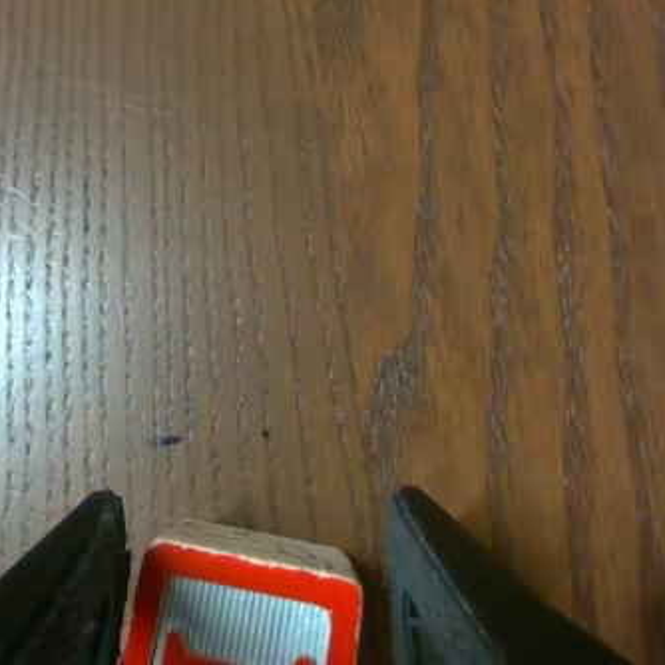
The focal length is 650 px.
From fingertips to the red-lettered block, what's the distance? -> 0.8 centimetres.
